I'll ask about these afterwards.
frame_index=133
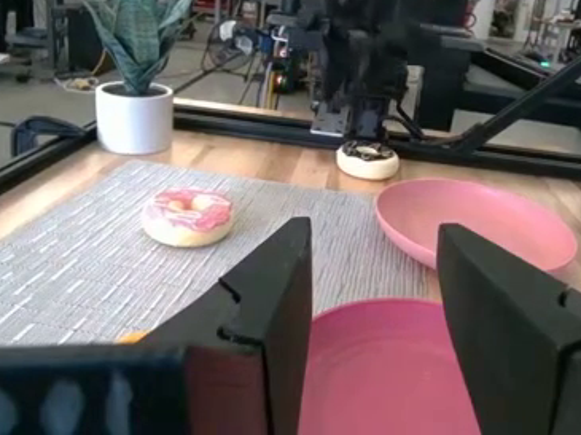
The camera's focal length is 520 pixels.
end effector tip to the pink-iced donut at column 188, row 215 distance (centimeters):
40.7
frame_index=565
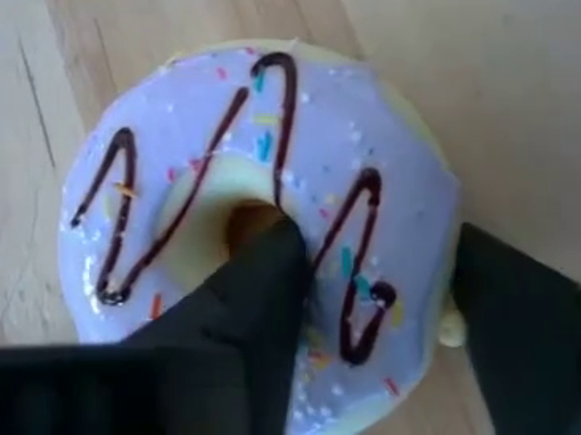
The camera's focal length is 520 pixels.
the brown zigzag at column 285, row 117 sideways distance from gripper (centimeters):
1.9 left
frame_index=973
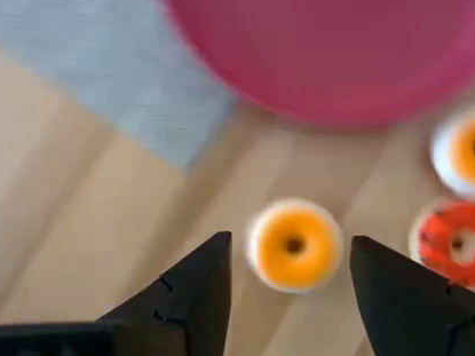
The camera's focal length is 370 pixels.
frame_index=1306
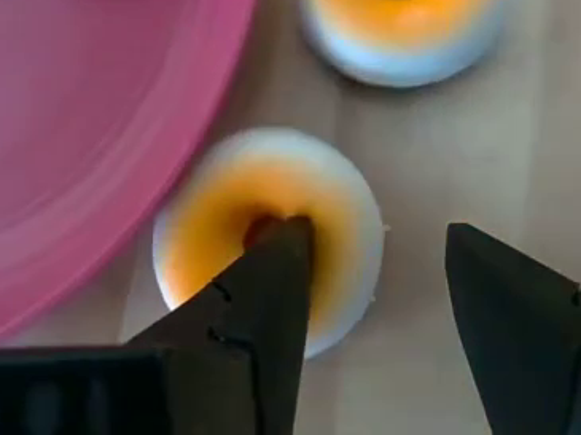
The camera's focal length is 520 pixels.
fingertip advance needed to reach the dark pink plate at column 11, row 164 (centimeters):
4.0
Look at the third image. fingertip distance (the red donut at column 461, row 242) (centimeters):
17.0
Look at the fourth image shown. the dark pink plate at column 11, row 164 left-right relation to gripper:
left
